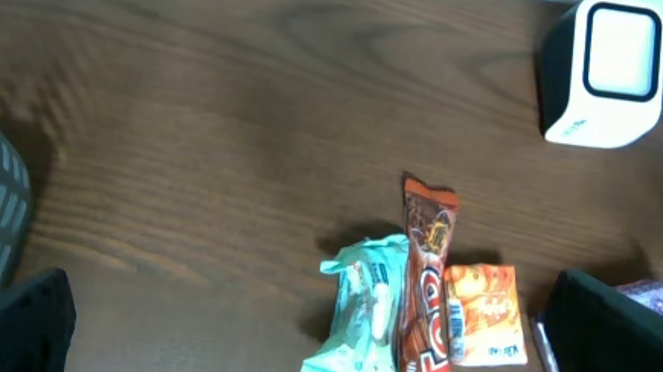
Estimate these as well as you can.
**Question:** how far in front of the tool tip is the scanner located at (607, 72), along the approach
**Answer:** 334 mm.

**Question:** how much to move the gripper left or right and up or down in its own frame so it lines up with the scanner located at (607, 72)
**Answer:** Right 261 mm / down 78 mm.

